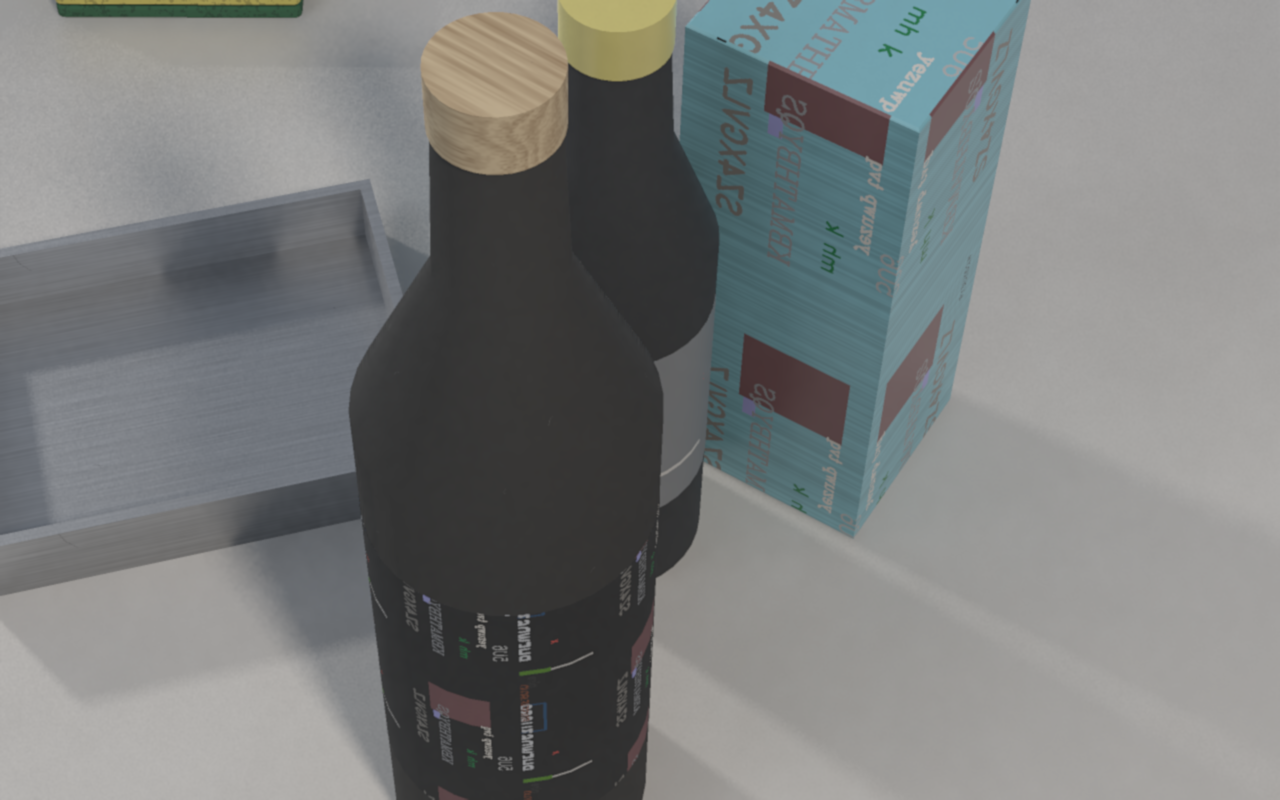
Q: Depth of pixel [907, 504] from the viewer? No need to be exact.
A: 80 cm
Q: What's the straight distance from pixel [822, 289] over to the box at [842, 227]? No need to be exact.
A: 3 cm
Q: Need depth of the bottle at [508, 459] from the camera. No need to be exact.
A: 56 cm
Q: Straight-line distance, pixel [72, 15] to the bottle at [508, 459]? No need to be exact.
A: 44 cm
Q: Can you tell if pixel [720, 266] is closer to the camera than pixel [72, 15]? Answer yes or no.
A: yes
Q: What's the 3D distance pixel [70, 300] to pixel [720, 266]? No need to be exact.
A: 25 cm
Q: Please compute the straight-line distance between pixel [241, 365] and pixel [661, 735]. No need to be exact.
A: 20 cm
